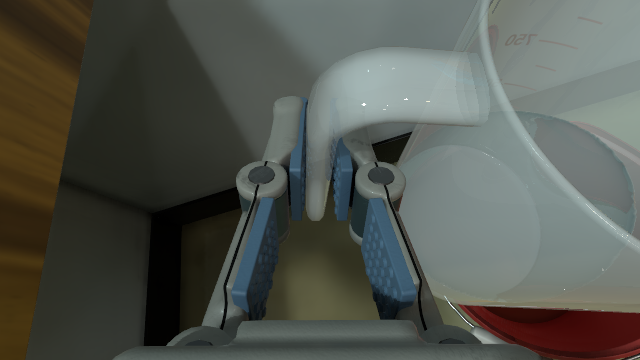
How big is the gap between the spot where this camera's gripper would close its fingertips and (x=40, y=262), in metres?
0.144

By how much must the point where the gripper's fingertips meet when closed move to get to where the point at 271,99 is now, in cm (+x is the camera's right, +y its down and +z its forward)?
(-7.6, -11.2, 41.6)

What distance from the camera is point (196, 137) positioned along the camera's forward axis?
611mm

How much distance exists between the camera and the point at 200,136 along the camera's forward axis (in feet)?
2.003

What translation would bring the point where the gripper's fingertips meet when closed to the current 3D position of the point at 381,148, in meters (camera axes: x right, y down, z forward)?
(0.128, -0.051, 0.592)

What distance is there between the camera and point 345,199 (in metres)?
0.115

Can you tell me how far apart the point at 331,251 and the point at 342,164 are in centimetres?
68.4

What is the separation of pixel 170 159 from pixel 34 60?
0.489 meters

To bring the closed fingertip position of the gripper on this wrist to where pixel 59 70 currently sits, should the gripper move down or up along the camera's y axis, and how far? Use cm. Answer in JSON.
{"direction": "up", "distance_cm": 4.9}

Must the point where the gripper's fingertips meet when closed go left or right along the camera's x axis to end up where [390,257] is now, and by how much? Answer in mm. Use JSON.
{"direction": "right", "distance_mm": 17}

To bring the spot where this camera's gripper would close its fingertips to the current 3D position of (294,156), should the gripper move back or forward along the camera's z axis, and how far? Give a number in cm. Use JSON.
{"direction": "back", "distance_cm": 2.5}

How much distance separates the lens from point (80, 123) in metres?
0.535

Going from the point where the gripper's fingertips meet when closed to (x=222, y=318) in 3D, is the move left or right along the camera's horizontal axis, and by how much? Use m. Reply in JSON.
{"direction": "left", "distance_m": 0.022}

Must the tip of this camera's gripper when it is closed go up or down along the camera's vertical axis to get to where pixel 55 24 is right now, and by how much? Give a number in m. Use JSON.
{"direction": "up", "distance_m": 0.079}

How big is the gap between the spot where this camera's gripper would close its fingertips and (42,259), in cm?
14.4

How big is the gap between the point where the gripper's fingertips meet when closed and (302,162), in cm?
2.4

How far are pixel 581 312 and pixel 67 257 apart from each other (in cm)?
86.9

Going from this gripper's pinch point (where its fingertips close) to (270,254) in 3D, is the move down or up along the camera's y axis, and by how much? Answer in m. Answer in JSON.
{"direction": "down", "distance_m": 0.035}

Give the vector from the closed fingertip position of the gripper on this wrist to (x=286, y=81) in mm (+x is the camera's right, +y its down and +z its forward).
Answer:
(-49, -132, 384)

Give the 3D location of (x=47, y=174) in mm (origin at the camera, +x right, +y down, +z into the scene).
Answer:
(-139, -3, 179)
